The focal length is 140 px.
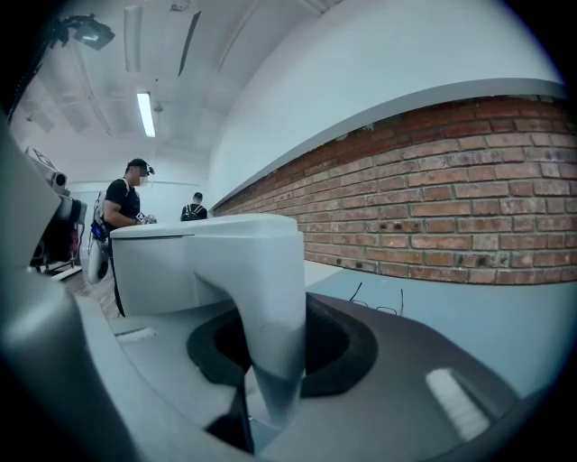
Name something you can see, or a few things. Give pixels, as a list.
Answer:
- handle [270, 299]

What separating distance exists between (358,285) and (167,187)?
395.5cm

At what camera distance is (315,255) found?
0.771m

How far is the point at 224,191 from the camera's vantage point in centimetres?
177.9

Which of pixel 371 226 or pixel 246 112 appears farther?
pixel 246 112

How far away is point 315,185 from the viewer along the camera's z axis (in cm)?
77.1

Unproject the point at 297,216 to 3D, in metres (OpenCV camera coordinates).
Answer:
(0.070, -0.075, 0.886)

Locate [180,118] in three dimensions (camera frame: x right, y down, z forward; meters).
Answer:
(-2.063, -2.110, 1.789)

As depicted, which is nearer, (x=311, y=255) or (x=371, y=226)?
(x=371, y=226)

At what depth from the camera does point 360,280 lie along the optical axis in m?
0.473

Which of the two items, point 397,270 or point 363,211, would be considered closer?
point 397,270

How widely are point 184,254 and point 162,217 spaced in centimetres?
379.2

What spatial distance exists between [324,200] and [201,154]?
12.347 ft

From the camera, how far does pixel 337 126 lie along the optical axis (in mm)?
515

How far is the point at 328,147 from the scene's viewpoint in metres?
0.679

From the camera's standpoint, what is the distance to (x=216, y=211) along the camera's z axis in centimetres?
283.4

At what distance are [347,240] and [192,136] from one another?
3.738 m

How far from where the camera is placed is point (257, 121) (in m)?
1.060
